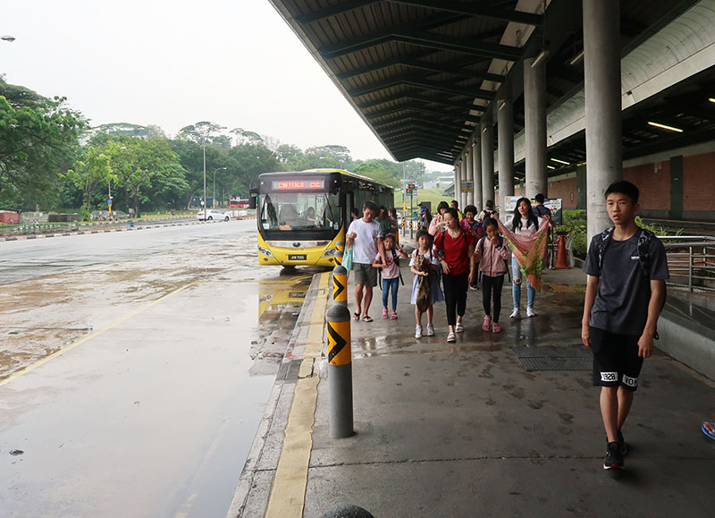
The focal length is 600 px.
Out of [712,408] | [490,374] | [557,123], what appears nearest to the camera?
[712,408]

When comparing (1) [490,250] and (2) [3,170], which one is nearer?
(1) [490,250]

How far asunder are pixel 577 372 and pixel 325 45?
1348 cm

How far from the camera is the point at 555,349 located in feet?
23.9

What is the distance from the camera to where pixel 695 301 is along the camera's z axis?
27.7ft

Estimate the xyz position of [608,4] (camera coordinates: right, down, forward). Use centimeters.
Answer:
(491, -497, 1183)

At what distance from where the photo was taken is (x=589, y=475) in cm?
393

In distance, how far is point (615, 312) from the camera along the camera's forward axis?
405cm

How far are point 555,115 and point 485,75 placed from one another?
5.12m

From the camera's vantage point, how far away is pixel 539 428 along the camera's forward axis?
4734 millimetres

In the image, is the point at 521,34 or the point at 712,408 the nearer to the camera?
the point at 712,408

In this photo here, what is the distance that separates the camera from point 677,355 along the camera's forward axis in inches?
261

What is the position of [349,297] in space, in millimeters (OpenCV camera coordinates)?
(-170, 769, 12086)

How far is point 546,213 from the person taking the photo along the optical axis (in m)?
11.1

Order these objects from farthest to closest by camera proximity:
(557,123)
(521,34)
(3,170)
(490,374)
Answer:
(3,170) → (557,123) → (521,34) → (490,374)

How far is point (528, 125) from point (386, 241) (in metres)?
11.5

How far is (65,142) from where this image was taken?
45156 mm

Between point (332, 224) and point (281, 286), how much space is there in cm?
315

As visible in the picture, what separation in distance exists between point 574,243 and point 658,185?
20671 millimetres

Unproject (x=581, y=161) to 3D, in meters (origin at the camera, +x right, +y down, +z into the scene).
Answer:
(16.74, -7.29, 45.16)

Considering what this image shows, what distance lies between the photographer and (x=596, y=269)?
13.7 ft

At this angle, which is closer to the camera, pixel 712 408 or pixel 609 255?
pixel 609 255

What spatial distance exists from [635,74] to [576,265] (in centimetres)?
533
